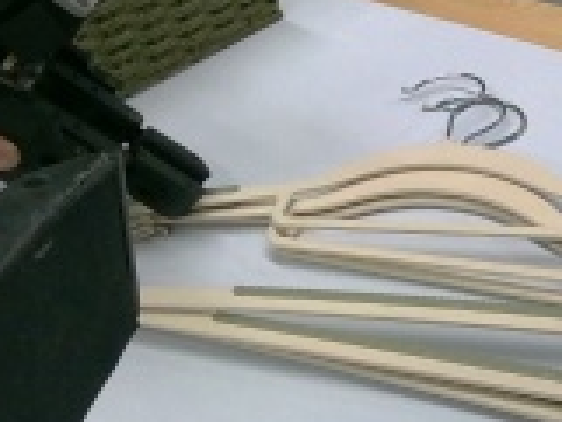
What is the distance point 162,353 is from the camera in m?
0.341

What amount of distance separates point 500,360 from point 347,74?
0.258 meters

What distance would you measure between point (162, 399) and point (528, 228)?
17.3cm

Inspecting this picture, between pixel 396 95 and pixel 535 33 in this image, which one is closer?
pixel 396 95

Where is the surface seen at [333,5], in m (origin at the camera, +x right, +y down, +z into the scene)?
(0.041, -0.162, 0.588)

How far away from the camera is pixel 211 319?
0.342m

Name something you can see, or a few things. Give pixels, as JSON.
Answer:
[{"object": "hangers", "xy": [455, 200]}]

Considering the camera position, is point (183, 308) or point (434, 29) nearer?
point (183, 308)

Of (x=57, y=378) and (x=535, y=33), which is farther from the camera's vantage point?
(x=535, y=33)

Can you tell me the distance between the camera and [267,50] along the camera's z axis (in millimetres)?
548

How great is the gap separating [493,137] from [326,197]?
10.2 centimetres

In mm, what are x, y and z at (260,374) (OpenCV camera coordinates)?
(-7, 65, 319)

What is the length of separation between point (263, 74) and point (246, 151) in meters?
0.092

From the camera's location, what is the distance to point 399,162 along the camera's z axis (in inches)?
15.57

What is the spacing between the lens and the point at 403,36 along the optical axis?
0.523m

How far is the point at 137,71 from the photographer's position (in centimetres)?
52.5

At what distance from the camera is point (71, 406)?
0.283 ft

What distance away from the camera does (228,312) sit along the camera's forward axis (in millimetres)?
345
